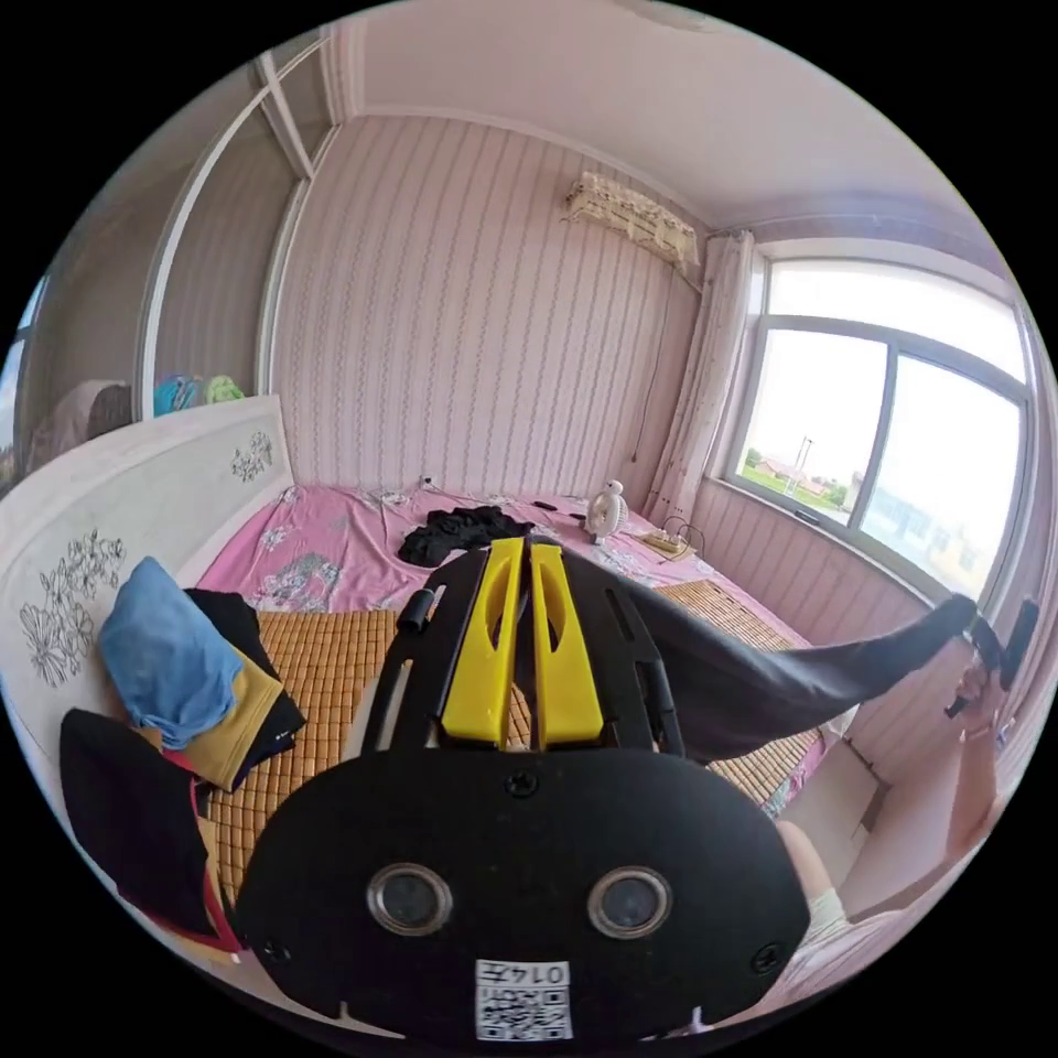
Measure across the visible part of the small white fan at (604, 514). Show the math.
Real size ≈ 28.7 cm
Opposite edges: (586, 532), (622, 498)
Size in pixels = √((622 − 586)² + (532 − 498)²) = 50 px
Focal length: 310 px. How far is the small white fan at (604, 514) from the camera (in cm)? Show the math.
Depth = focal length × real size ÷ size in pixels = 310 × 28.7 ÷ 50 = 177.9 cm
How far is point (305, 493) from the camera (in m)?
1.66
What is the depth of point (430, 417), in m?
1.87
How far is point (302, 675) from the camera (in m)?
0.64
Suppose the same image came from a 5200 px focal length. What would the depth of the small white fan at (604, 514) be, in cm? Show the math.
Depth = focal length × real size ÷ size in pixels = 5200 × 28.7 ÷ 50 = 2984.8 cm
